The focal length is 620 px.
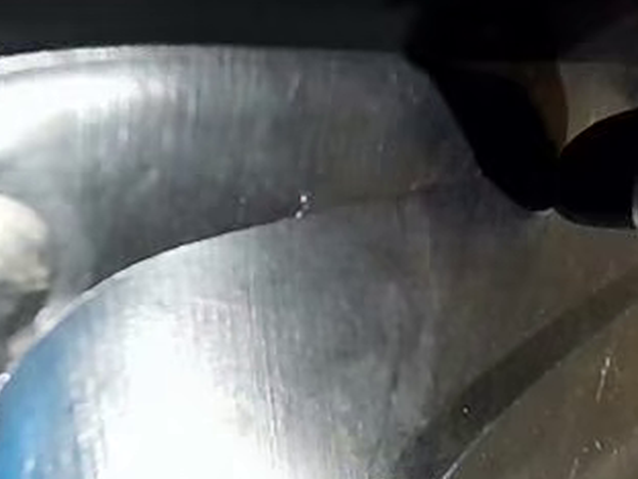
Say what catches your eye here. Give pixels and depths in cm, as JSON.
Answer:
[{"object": "held housing", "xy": [326, 457], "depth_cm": 9.3}]

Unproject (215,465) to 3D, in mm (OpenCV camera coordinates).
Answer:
(-11, 25, 68)

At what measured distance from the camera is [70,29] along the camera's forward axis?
0.330 ft

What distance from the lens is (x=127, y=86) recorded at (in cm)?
10.6

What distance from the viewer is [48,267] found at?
0.101 metres

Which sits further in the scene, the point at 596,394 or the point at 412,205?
the point at 596,394

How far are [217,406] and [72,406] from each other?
0.017 metres

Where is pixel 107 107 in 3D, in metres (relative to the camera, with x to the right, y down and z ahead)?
(-0.033, -0.021, 0.105)

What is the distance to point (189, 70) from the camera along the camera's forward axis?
0.110 meters

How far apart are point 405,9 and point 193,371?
0.075m

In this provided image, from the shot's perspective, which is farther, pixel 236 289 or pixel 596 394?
pixel 596 394

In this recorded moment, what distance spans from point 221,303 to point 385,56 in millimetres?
51

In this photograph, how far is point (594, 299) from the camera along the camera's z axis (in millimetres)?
131

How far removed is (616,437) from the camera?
0.458ft

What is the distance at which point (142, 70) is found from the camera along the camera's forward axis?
0.108 metres

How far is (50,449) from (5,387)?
16mm

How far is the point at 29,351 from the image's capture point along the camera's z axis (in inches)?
3.83

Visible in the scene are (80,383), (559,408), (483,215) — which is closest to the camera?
(80,383)
